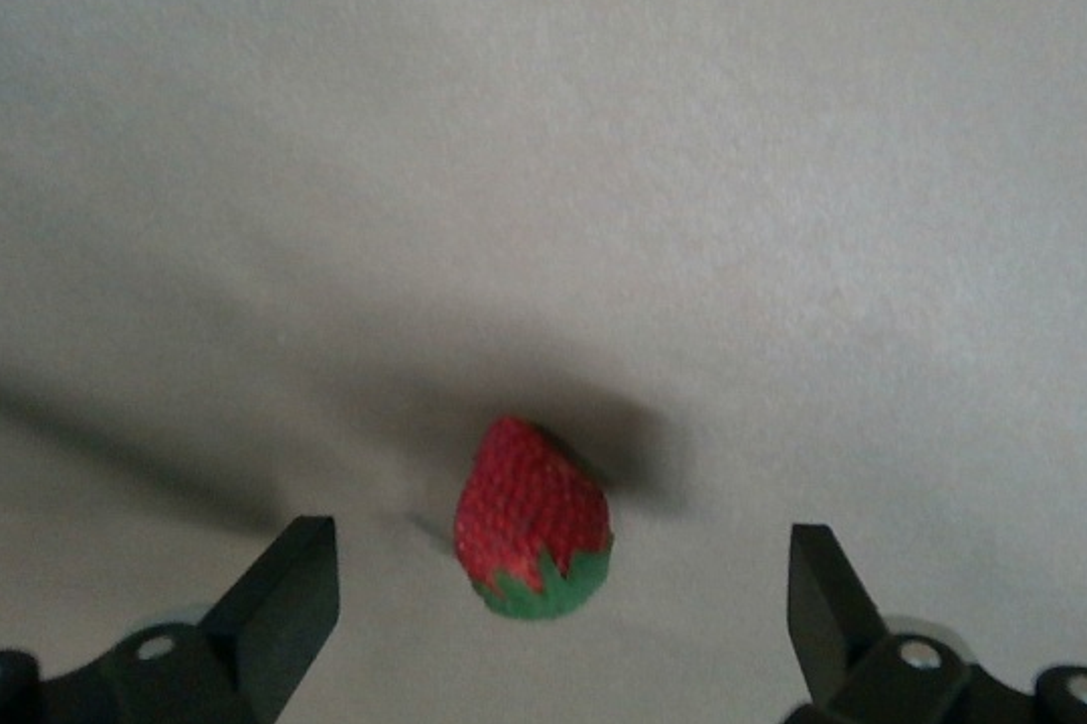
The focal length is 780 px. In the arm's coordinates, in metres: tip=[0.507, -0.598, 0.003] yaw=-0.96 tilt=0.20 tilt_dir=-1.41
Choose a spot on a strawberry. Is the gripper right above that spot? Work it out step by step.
Strawberry: at (533, 521)
Going straight down, the gripper lands at: (564, 568)
Gap right in the image ≈ -0.008 m
Gap up in the image ≈ 0.019 m
Image right, in the arm's axes = (cos(yaw), sin(yaw)) = (cos(-0.96), sin(-0.96)) = (0.574, -0.819)
Image up, in the arm's axes = (-sin(yaw), cos(yaw)) = (0.819, 0.574)
Move = gap right · image right + gap up · image up = -0.008 · (0.574, -0.819) + 0.019 · (0.819, 0.574) = (0.011, 0.017) m
Goal = tip + move = (0.507, -0.598) + (0.011, 0.017) = (0.518, -0.581) m
Length of the move = √(0.011² + 0.017²) = 0.02025 m
Lined up (within 0.02 m)? 0.02025 ≥ 0.02, so no
